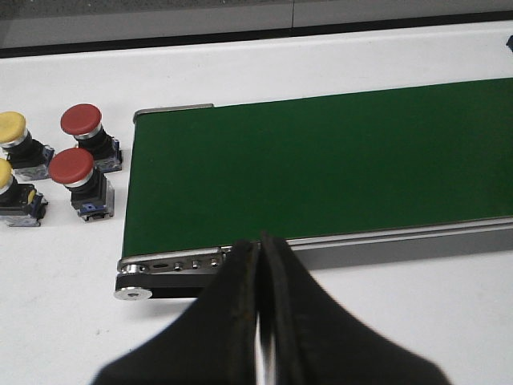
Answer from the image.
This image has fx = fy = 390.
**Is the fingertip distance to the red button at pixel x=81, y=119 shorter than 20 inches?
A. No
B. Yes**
B

